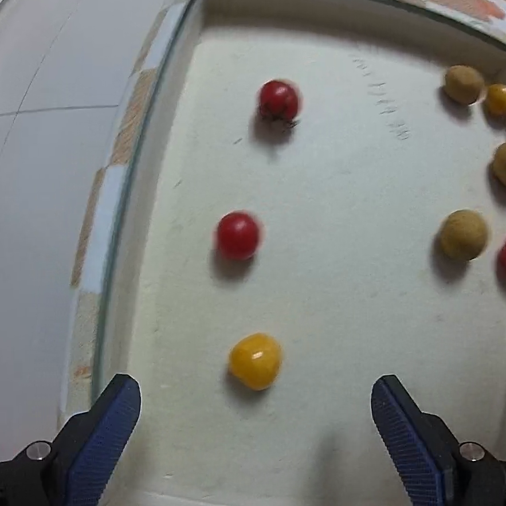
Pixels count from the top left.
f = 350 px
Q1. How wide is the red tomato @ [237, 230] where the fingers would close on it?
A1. 1.8 cm

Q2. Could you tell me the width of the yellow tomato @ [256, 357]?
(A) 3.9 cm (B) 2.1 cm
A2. B

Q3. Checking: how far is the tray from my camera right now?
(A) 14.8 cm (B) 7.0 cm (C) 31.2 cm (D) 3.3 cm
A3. A

